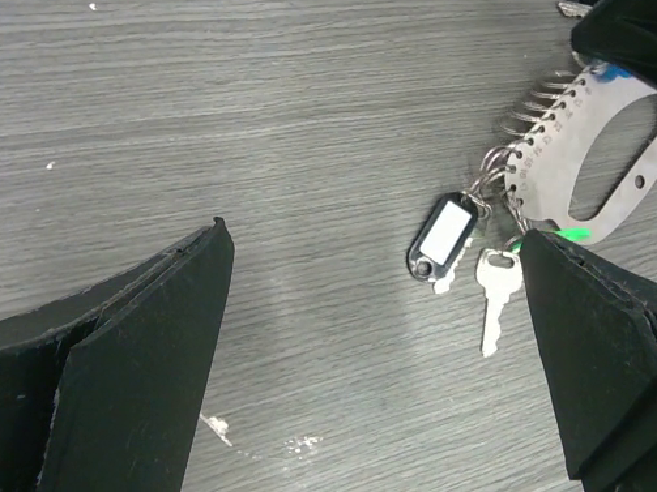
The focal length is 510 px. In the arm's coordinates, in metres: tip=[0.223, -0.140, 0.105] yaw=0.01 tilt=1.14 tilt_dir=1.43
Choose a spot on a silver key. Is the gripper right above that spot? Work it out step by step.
Silver key: pixel (499, 279)
Going straight down, the gripper lands at: (319, 266)
Error right in the picture ~ 0.092 m
Error up in the picture ~ -0.005 m
Picture right, in the arm's axes = (cos(yaw), sin(yaw)) = (cos(0.01), sin(0.01)) = (1.000, 0.010)
Picture up, in the arm's axes = (-sin(yaw), cos(yaw)) = (-0.010, 1.000)
Move = error right * picture right + error up * picture up = 0.092 * (1.000, 0.010) + (-0.005) * (-0.010, 1.000) = (0.092, -0.004) m
New position = tip + move = (0.223, -0.140) + (0.092, -0.004) = (0.315, -0.144) m
Length of the move = sqrt(0.092**2 + (-0.004)**2) = 0.092 m
Lined up (within 0.02 m)? 0.092 >= 0.02, so no
